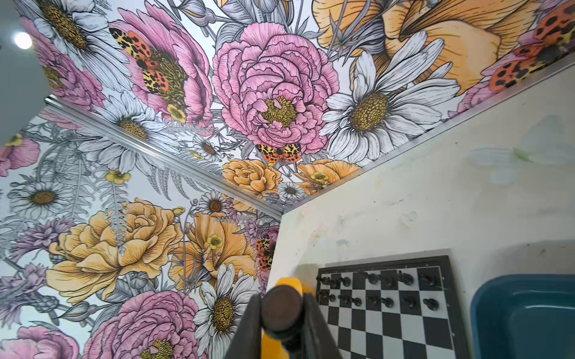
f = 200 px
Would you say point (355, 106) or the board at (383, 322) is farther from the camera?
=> Point (355, 106)
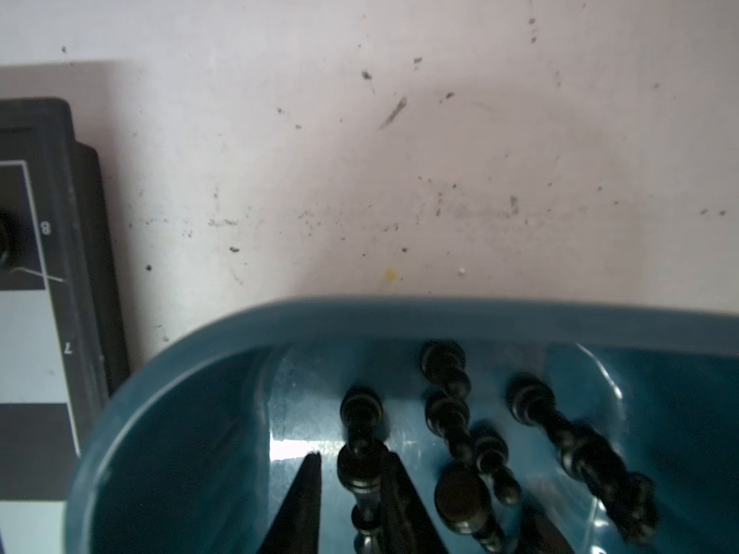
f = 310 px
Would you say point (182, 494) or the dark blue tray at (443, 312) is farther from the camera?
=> Point (182, 494)
